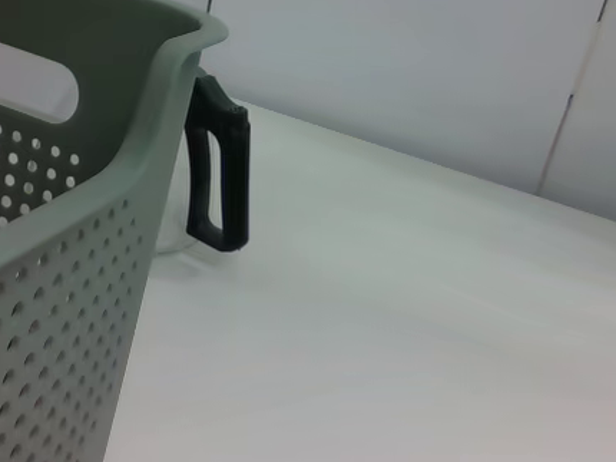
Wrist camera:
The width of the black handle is 1.5 inches.
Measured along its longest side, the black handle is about 4.2 inches.
